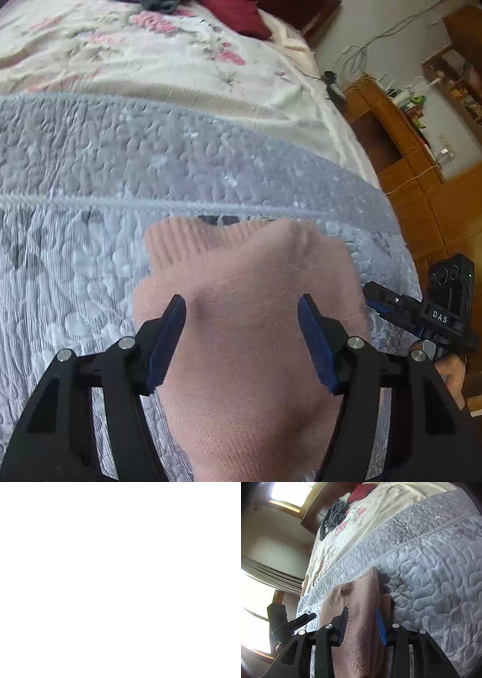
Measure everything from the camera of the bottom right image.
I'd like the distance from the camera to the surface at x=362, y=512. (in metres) 0.432 m
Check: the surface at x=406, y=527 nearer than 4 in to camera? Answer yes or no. no
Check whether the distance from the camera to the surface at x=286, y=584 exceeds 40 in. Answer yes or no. yes
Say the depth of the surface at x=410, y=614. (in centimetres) 11.3 cm
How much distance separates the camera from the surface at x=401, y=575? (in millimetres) 135 mm
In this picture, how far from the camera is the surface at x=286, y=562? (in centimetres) 130.0 cm
